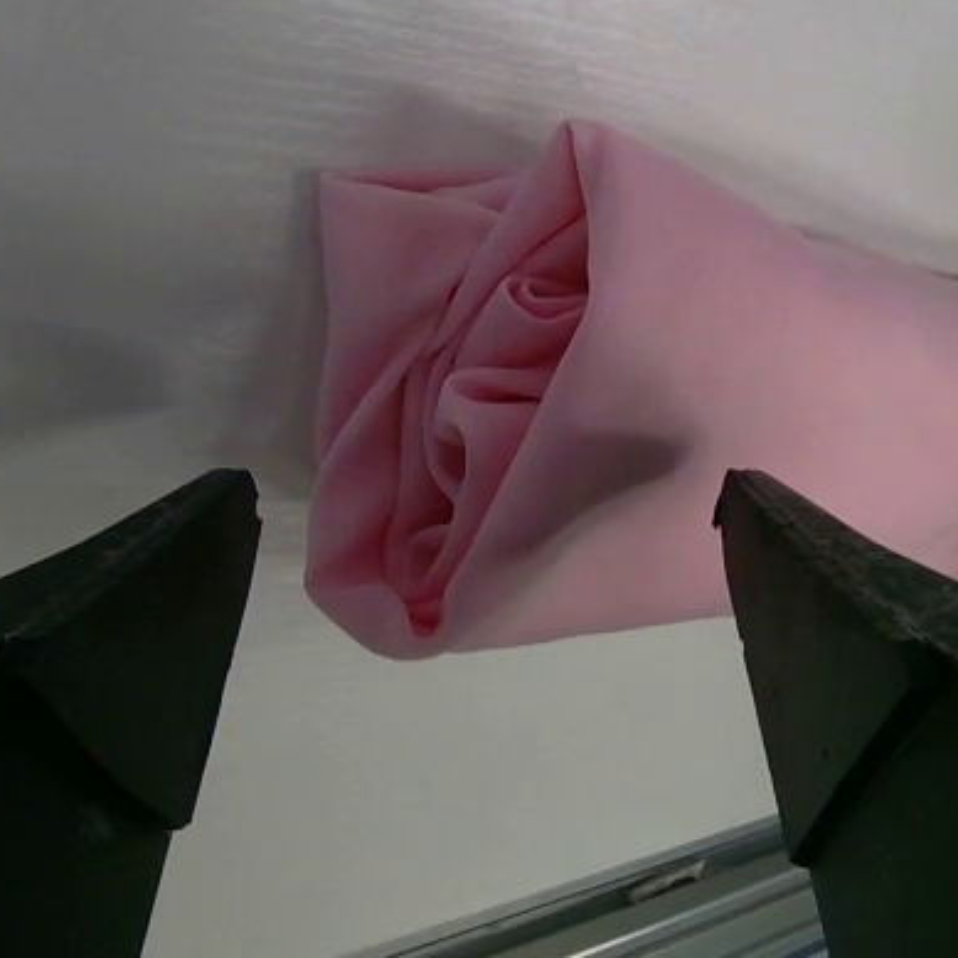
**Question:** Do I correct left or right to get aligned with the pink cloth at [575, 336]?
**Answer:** Should be right.

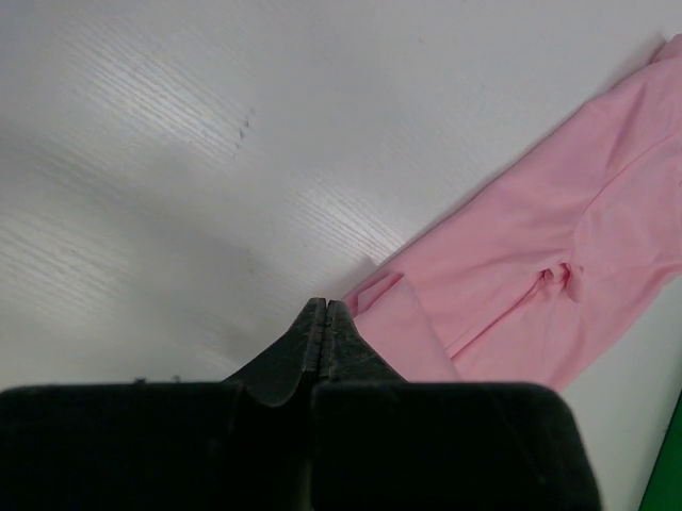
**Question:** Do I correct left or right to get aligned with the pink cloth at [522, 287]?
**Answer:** Should be right.

